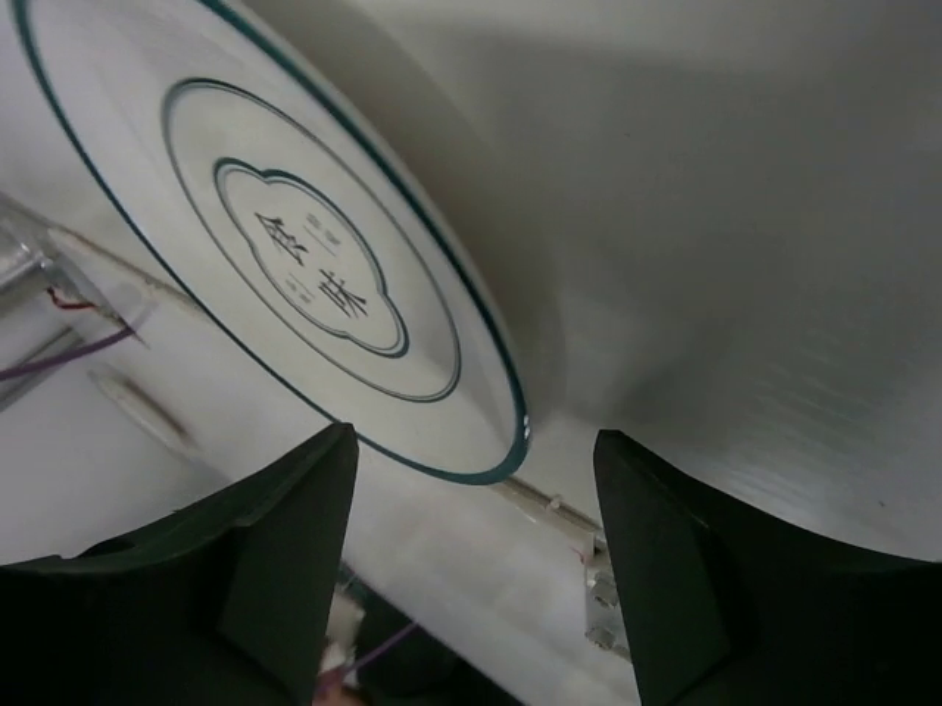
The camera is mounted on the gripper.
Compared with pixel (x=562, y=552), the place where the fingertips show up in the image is higher.
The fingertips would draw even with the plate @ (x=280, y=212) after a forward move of 6 centimetres.
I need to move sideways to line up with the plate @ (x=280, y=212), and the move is 6 centimetres left.
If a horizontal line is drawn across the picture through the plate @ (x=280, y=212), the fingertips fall below it.
